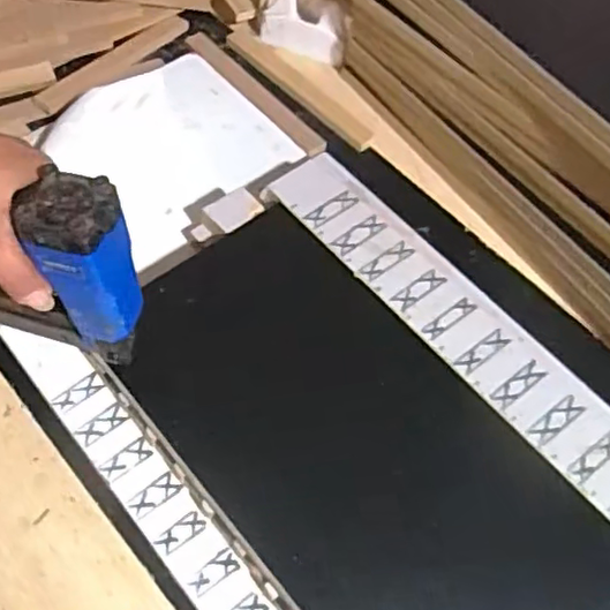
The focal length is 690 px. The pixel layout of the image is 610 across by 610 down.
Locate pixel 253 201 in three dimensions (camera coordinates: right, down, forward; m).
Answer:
(-0.043, -0.076, 0.535)

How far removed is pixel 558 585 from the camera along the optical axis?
414 millimetres

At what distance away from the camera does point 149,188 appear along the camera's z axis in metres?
0.56

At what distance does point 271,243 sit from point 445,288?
128 millimetres

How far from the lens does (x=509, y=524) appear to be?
0.43 meters

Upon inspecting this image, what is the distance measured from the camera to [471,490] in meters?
0.44

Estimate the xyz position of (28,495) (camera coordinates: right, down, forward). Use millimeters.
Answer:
(-192, 132, 447)

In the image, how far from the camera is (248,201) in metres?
0.54

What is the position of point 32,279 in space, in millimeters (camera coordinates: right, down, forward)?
(-142, -12, 345)

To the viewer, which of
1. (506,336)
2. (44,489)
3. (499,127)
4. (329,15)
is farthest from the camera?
(329,15)

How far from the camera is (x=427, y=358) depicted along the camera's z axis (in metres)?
0.48

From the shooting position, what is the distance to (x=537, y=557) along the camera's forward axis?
1.380 feet

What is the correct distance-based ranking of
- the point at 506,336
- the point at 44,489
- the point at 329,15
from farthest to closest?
the point at 329,15
the point at 506,336
the point at 44,489

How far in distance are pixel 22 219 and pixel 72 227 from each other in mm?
25

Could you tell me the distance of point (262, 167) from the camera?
1.959ft

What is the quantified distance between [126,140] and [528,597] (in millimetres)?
434

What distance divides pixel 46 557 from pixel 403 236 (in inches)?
13.44

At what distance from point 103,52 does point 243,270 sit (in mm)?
301

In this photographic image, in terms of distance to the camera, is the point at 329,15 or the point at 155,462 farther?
the point at 329,15

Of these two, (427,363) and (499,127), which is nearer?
(427,363)

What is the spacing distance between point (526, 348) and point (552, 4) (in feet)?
0.97

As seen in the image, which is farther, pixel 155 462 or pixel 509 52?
pixel 509 52

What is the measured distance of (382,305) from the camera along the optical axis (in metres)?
0.50
